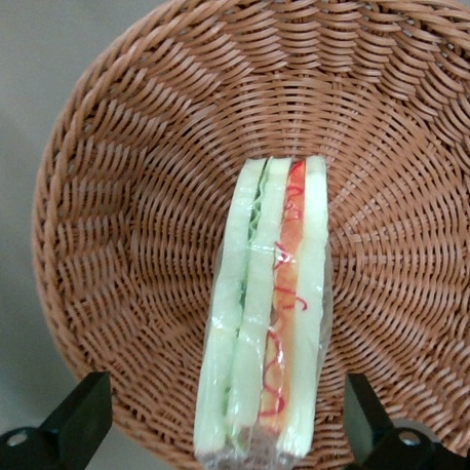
- how do i move the hand so it points straight at the basket at pixel x=135, y=205, left/right and up/down
- 68 mm left; 65 mm up.
- Distance and direction, both horizontal and vertical, from the gripper's aim to the sandwich at pixel x=268, y=309?
- 16 mm right; 24 mm up.
- if the hand moves 30 mm straight ahead, does it still fall short of the sandwich at pixel x=268, y=309
- No.
